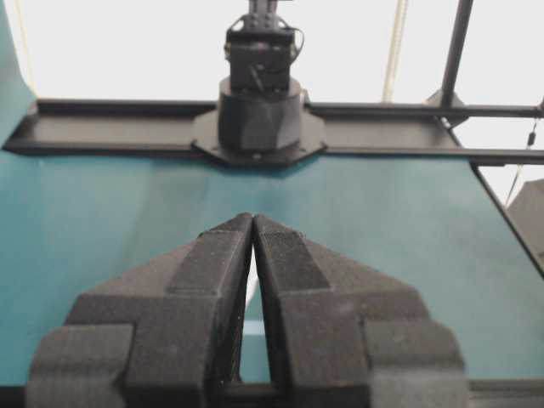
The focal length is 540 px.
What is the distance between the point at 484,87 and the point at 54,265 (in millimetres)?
1255

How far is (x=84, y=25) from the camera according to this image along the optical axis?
1403mm

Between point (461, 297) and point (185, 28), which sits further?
point (185, 28)

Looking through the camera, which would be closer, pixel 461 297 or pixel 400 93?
pixel 461 297

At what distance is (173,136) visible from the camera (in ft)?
2.36

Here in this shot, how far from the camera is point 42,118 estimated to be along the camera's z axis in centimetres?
76.4

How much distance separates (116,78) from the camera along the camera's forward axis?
146.5cm

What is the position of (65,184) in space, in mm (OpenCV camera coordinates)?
(-227, -19, 626)

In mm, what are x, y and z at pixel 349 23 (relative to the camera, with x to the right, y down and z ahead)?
(236, -476, 1451)

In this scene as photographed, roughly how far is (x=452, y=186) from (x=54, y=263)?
0.45 metres

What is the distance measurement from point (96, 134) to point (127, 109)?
0.08 meters

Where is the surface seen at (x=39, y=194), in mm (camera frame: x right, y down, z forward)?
(-250, -7, 607)

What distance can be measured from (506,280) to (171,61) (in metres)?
1.14

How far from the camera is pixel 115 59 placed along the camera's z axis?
144.0cm

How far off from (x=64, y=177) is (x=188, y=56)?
2.855ft

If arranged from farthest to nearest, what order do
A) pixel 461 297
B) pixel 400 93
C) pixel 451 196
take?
1. pixel 400 93
2. pixel 451 196
3. pixel 461 297

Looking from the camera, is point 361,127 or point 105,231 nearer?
point 105,231

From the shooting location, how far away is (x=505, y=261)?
1.738ft

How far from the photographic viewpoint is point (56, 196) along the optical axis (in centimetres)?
60.1

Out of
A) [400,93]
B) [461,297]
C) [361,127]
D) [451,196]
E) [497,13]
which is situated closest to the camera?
[461,297]

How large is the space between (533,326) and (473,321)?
0.168 feet

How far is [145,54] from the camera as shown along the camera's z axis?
143.2 cm

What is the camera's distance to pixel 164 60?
4.721ft
